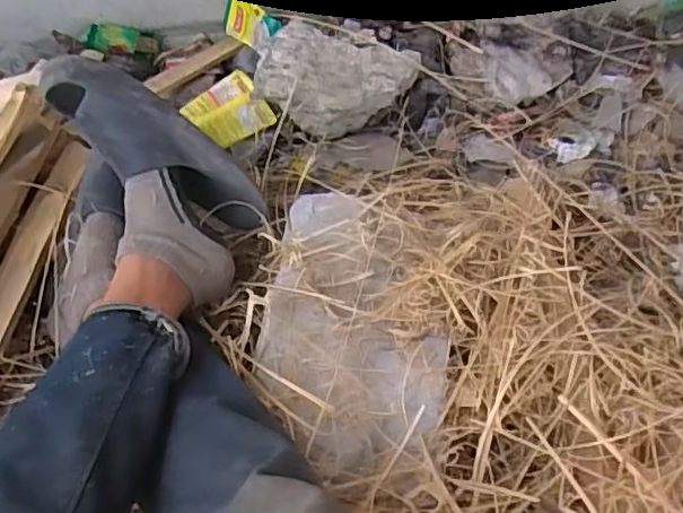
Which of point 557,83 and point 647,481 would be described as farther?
point 557,83

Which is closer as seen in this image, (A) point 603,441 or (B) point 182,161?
(A) point 603,441

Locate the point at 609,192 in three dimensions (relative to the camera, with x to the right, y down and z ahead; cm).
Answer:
(37.1, -8.8, 93.8)

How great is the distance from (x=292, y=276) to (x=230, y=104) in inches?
14.88

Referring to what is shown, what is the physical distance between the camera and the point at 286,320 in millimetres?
712

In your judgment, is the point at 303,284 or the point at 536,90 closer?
the point at 303,284

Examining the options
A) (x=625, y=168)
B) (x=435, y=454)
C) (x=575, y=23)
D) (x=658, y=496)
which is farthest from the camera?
(x=575, y=23)

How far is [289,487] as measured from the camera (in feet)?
1.578

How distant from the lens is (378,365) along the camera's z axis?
0.670 m

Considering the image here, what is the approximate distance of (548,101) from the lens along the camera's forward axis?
3.504ft

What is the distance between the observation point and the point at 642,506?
58.1 centimetres

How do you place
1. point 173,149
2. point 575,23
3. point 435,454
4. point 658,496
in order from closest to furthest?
point 658,496, point 435,454, point 173,149, point 575,23

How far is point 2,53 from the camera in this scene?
1051 millimetres

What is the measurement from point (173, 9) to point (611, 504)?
0.924m

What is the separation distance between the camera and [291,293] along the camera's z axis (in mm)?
729

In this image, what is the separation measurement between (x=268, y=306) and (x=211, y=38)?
1.940 ft

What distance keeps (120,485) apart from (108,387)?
8.1 cm

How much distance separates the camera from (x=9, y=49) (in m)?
1.052

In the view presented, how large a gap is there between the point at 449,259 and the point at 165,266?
29.5cm

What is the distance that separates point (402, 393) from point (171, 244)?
28.0 centimetres

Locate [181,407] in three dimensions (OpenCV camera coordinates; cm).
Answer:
(-13.7, 12.9, 57.9)

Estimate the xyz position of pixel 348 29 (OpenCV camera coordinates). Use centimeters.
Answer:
(1.1, -36.6, 109.3)

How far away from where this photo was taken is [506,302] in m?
0.703
